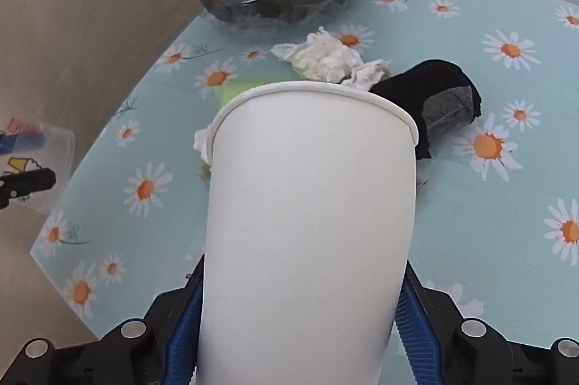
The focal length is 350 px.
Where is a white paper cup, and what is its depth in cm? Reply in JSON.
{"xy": [313, 164], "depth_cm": 8.4}
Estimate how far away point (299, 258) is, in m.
0.081
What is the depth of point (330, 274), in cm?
8.2
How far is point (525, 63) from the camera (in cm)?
29.6
